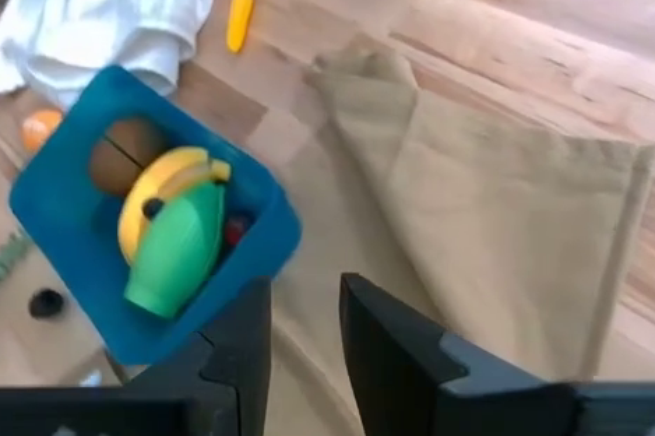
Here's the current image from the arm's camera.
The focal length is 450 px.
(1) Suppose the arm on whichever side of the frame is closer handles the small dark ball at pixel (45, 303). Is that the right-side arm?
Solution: No
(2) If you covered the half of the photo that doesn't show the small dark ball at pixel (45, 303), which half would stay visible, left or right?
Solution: Left
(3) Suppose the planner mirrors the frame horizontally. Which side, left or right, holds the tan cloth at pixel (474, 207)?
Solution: Left
